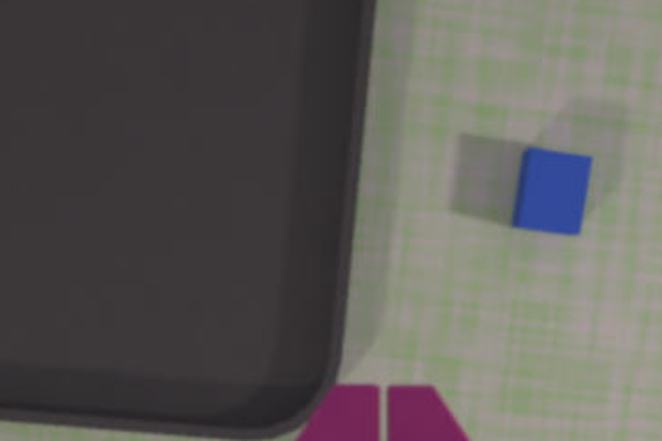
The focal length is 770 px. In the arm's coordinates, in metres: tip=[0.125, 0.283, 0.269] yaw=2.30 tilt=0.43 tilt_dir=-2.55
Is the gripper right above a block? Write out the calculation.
Block: at (552, 192)
Where the gripper would land: (352, 302)
Error right in the picture: about 0.075 m
Error up in the picture: about 0.044 m
Picture right, in the arm's axes = (cos(yaw), sin(yaw)) = (cos(2.30), sin(2.30)) = (-0.666, 0.746)
Picture up, in the arm's axes = (-sin(yaw), cos(yaw)) = (-0.746, -0.666)
Move = error right * picture right + error up * picture up = 0.075 * (-0.666, 0.746) + 0.044 * (-0.746, -0.666) = (-0.083, 0.027) m
New position = tip + move = (0.125, 0.283) + (-0.083, 0.027) = (0.042, 0.310) m
Distance to move = sqrt((-0.083)^2 + 0.027^2) = 0.087 m
Lined up (within 0.02 m)? 0.087 >= 0.02, so no
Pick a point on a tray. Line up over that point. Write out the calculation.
Tray: at (76, 152)
Where the gripper would land: (352, 302)
Error right in the picture: about -0.106 m
Error up in the picture: about 0.057 m
Picture right, in the arm's axes = (cos(yaw), sin(yaw)) = (cos(2.30), sin(2.30)) = (-0.666, 0.746)
Picture up, in the arm's axes = (-sin(yaw), cos(yaw)) = (-0.746, -0.666)
Move = error right * picture right + error up * picture up = -0.106 * (-0.666, 0.746) + 0.057 * (-0.746, -0.666) = (0.028, -0.117) m
New position = tip + move = (0.125, 0.283) + (0.028, -0.117) = (0.153, 0.166) m
Distance to move = sqrt(0.028^2 + (-0.117)^2) = 0.120 m
Lined up to begin with (within 0.02 m)? 0.120 >= 0.02, so no
